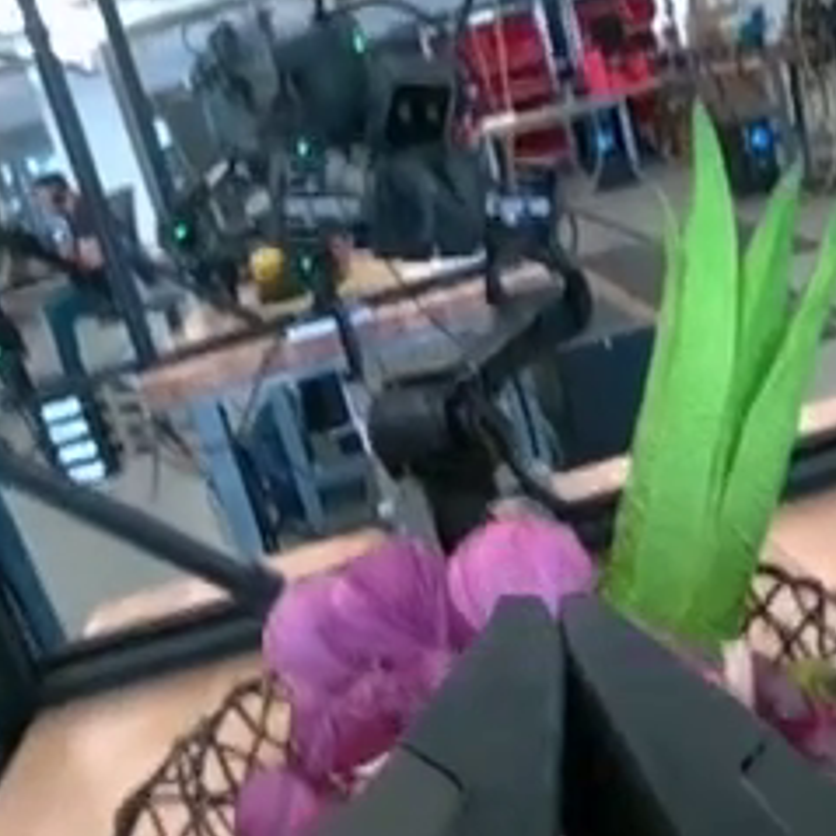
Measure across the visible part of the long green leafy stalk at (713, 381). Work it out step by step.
Actual size ≈ 6.9 cm
Opposite edges: (651, 363), (803, 407)
Size in the image = √((803 − 651)² + (407 − 363)²) = 158 px
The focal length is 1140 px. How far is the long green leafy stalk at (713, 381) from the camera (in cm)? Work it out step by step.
Depth = focal length × actual size / size in the image = 1140 × 6.9 / 158 = 49.8 cm
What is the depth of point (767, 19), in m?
5.23
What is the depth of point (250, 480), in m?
2.31
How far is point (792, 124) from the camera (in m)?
5.41
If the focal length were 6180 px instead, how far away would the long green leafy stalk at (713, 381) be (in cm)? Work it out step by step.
Depth = focal length × actual size / size in the image = 6180 × 6.9 / 158 = 269.9 cm
